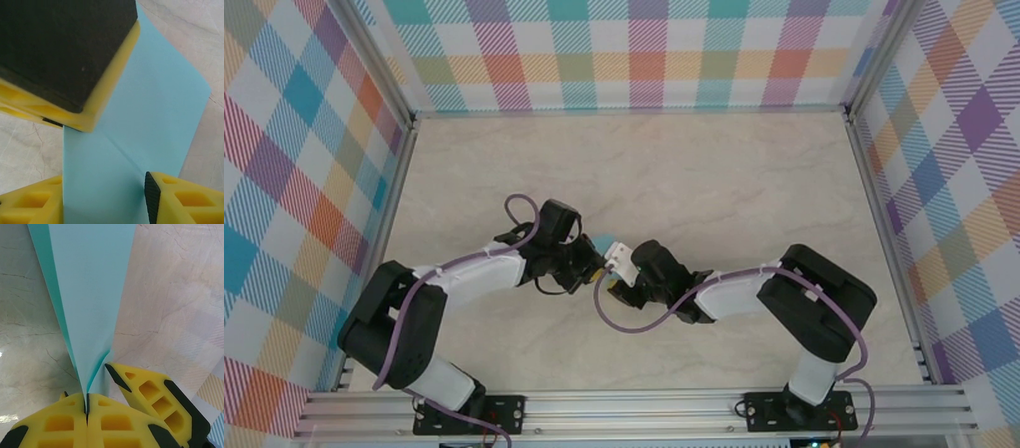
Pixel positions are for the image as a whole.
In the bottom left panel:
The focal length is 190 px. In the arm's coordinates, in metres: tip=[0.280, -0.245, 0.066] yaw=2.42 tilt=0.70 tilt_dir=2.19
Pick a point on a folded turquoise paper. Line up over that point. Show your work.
Folded turquoise paper: pixel (88, 288)
Going straight down, the gripper lands at: (39, 353)
Error right in the image ≈ 0.039 m
Error up in the image ≈ 0.036 m
Image right, in the arm's axes = (cos(yaw), sin(yaw)) = (cos(2.42), sin(2.42)) = (-0.751, 0.661)
Image up, in the arm's axes = (-sin(yaw), cos(yaw)) = (-0.661, -0.751)
Move = error right × image right + error up × image up = 0.039 × (-0.751, 0.661) + 0.036 × (-0.661, -0.751) = (-0.053, -0.001) m
New position = tip + move = (0.280, -0.245) + (-0.053, -0.001) = (0.227, -0.246) m
Length of the move = √((-0.053)² + (-0.001)²) = 0.053 m
Lined up before moving (within 0.02 m)? 0.053 ≥ 0.02, so no
